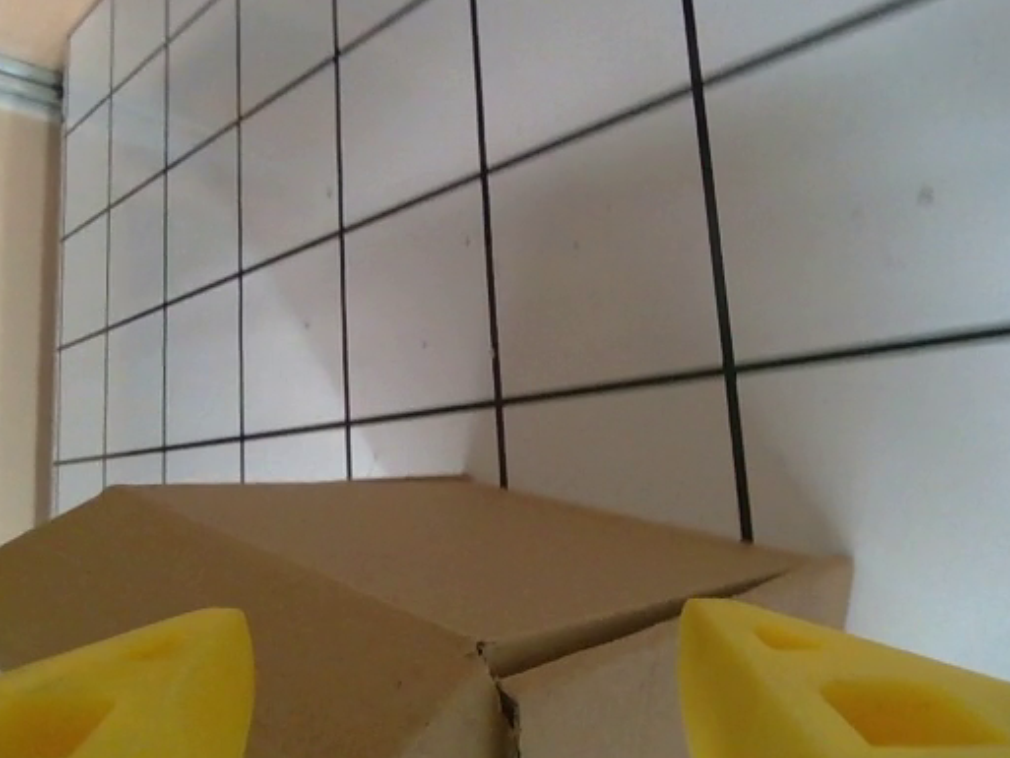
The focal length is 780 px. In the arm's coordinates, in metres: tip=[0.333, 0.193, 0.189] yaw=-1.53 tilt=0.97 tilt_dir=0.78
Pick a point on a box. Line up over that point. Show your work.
Box: pixel (465, 640)
Going straight down, the gripper lands at: (905, 558)
Gap right in the image ≈ -0.024 m
Gap up in the image ≈ -0.005 m
Image right, in the arm's axes = (cos(yaw), sin(yaw)) = (cos(-1.53), sin(-1.53)) = (0.041, -0.999)
Image up, in the arm's axes = (-sin(yaw), cos(yaw)) = (0.999, 0.041)
Move = gap right × image right + gap up × image up = -0.024 × (0.041, -0.999) + (-0.005) × (0.999, 0.041) = (-0.006, 0.024) m
Target = tip + move = (0.333, 0.193) + (-0.006, 0.024) = (0.327, 0.217) m
Length of the move = √((-0.006)² + 0.024²) = 0.025 m
Lined up already (within 0.02 m)? 0.025 ≥ 0.02, so no
